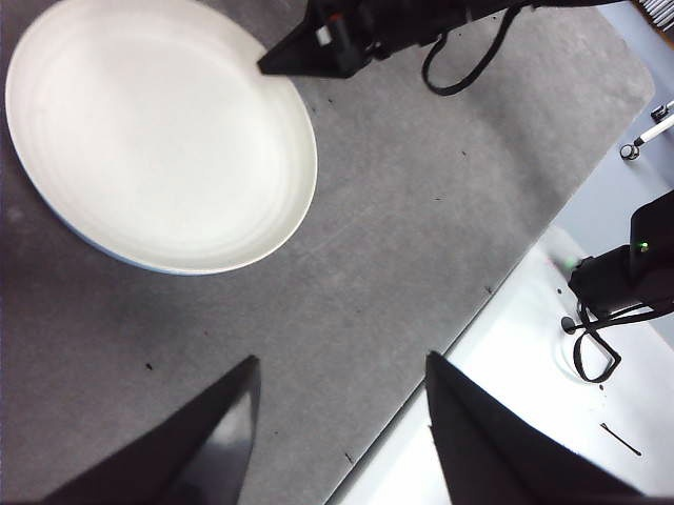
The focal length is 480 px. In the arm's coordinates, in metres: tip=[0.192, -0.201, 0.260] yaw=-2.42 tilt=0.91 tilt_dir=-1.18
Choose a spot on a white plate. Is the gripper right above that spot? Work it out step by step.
White plate: pixel (172, 153)
Going straight down, the gripper lands at: (211, 453)
Gap right in the picture ≈ -0.060 m
Gap up in the picture ≈ 0.198 m
Picture right, in the arm's axes = (cos(yaw), sin(yaw)) = (cos(-2.42), sin(-2.42)) = (-0.751, -0.661)
Picture up, in the arm's axes = (-sin(yaw), cos(yaw)) = (0.661, -0.751)
Move = gap right * picture right + gap up * picture up = -0.060 * (-0.751, -0.661) + 0.198 * (0.661, -0.751) = (0.176, -0.109) m
New position = tip + move = (0.192, -0.201) + (0.176, -0.109) = (0.368, -0.310) m
Distance to move = sqrt(0.176^2 + (-0.109)^2) = 0.207 m
Lined up (within 0.02 m)? 0.207 >= 0.02, so no
